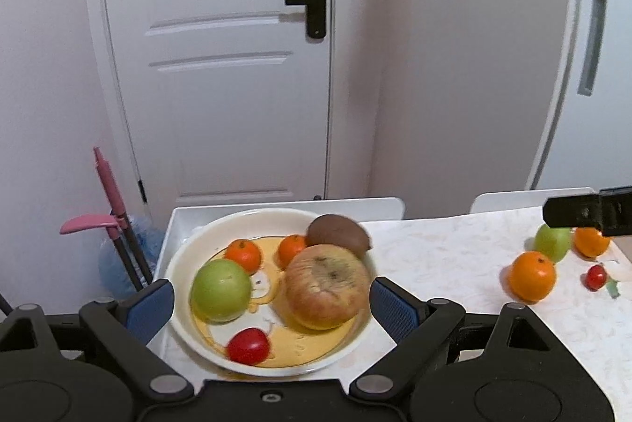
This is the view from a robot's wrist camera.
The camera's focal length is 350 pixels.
Someone named the side of the brown kiwi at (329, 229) that the smooth round green fruit at (220, 292) is on and got it right. Which side did they name, left or right? -> left
After a 180-degree roll of the camera about its lens axis, is the smooth round green fruit at (220, 292) pictured to the right or left of the brown kiwi? -> right
